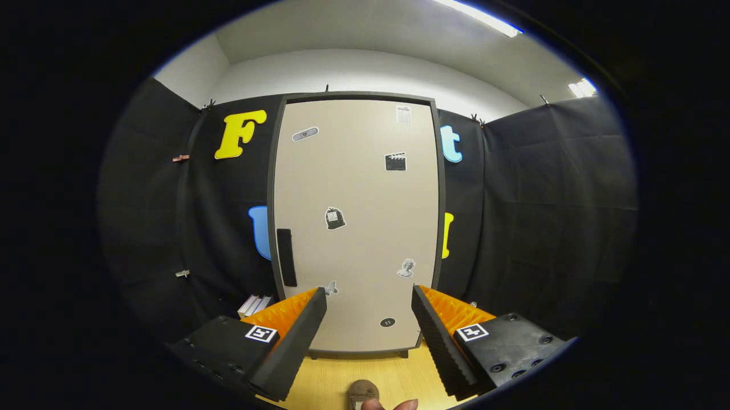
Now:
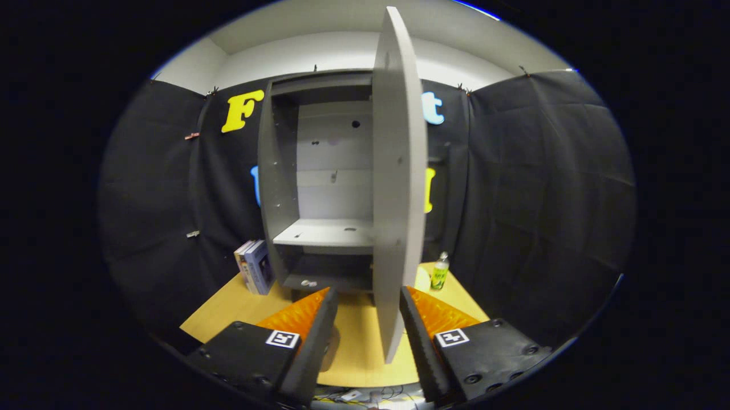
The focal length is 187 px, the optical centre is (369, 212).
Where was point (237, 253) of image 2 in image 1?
[242, 311]
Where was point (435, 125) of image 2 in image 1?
[453, 163]
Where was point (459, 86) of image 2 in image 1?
[474, 117]
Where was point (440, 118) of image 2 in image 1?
[458, 156]
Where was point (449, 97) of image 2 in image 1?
[465, 130]
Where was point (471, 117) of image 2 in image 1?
[486, 152]
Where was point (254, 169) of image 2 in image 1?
[255, 209]
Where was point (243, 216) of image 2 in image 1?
[240, 260]
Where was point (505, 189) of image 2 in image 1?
[521, 229]
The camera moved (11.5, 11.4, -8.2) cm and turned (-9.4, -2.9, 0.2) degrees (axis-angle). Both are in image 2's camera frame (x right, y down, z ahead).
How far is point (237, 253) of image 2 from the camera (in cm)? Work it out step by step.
Same point in image 1: (242, 311)
Lens distortion: too large to triangulate
Depth ≈ 54.9 cm
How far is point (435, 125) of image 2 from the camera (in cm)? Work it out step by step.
Same point in image 1: (453, 163)
Lens distortion: too large to triangulate
Depth ≈ 89.6 cm
